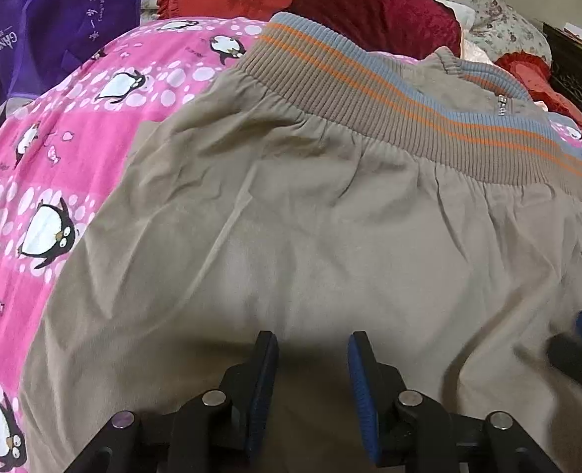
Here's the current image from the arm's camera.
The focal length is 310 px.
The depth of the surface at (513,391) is 4.1 inches.
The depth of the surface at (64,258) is 6.0 inches.
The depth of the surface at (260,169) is 6.2 inches.
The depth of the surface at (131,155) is 6.5 inches.
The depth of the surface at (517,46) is 23.5 inches.
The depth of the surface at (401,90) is 6.4 inches.
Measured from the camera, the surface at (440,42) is 19.6 inches away.
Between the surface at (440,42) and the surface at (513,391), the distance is 26.2 inches.
